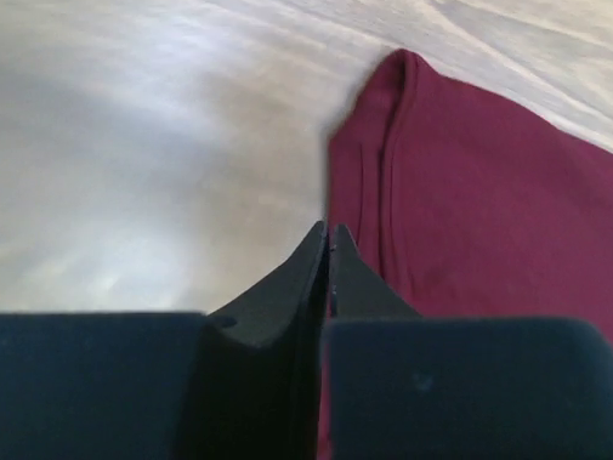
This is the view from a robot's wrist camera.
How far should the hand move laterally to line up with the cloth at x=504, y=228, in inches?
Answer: Right 3.3 in.
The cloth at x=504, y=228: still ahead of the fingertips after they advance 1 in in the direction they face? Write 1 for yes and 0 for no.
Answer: 1
